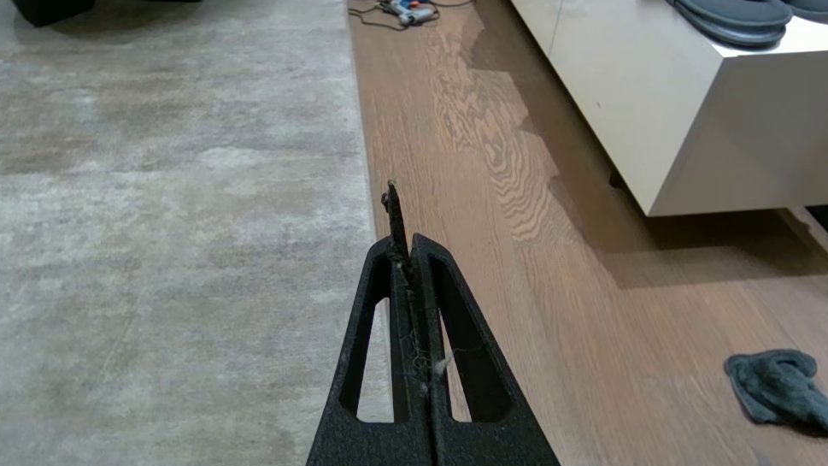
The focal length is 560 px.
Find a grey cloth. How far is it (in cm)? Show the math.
Location: (772, 374)
Opposite edges: (787, 424), (800, 351)
Size in pixels = √((800 - 787)² + (424 - 351)²) = 74 px
Actual size ≈ 11.4 cm
Depth = focal length × actual size / size in pixels = 560 × 11.4 / 74 = 86.3 cm
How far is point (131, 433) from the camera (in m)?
0.816
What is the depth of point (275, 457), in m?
0.783
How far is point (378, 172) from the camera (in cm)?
120.9
